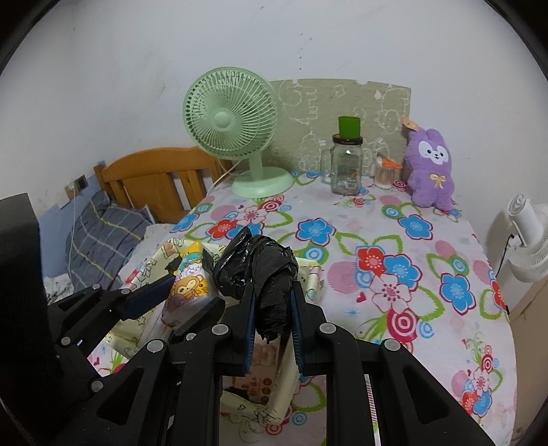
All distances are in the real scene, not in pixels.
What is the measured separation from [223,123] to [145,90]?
0.563 m

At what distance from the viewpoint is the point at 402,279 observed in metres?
0.276

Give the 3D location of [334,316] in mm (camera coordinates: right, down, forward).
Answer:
(81, 105, 252)

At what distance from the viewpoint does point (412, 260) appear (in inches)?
11.77

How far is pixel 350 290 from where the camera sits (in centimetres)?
27.8

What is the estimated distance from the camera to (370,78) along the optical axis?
392 mm

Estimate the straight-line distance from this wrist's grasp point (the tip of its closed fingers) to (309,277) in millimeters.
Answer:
69

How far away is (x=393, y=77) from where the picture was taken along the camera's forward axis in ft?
1.193

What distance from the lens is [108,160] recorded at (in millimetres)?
863

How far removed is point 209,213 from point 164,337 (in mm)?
342

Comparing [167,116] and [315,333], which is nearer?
[315,333]

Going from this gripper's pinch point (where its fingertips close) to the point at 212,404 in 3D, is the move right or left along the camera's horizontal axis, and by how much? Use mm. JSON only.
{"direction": "left", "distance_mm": 18}

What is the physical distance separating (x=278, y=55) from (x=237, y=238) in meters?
0.562

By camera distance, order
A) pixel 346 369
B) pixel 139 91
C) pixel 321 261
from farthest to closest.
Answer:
pixel 139 91, pixel 321 261, pixel 346 369

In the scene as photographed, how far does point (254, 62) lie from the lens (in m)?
0.448

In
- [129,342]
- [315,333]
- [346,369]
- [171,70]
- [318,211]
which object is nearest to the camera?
[346,369]

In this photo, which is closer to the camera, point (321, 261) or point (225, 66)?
point (321, 261)

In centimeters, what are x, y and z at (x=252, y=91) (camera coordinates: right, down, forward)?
(-3.7, -27.1, 33.2)

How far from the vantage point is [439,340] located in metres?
0.185

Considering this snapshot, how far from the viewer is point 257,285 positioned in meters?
0.111

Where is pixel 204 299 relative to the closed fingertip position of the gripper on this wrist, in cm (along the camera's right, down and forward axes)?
(-4.9, 0.9, 1.0)

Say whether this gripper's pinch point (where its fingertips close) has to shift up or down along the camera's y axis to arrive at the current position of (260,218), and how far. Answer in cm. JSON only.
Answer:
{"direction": "up", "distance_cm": 7.3}

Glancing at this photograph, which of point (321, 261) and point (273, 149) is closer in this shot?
point (321, 261)

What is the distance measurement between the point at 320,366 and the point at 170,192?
0.924 m

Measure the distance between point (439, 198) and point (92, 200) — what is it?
61.03 inches

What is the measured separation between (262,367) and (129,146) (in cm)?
103.6

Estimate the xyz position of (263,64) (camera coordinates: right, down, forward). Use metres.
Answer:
(-0.025, -0.477, 0.448)
